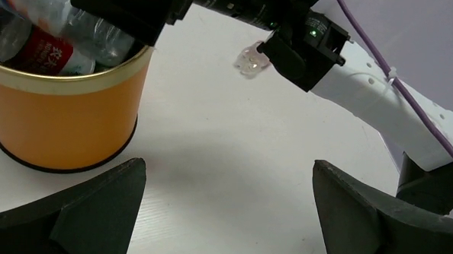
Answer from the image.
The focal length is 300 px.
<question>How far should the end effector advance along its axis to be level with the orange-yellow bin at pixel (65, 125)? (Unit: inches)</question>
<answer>Approximately 6.0 inches</answer>
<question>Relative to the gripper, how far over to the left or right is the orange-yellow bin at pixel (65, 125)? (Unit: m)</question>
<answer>Left by 0.206 meters</answer>
